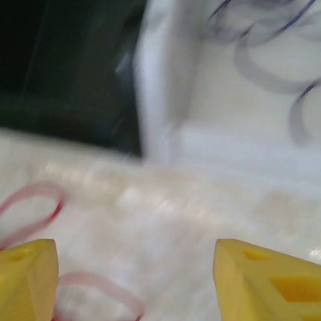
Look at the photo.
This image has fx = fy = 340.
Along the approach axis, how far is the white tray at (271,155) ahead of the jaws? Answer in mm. Roughly 60 millimeters ahead of the tips.
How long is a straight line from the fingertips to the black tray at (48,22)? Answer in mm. 205 millimeters in a straight line.
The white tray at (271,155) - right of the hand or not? Yes
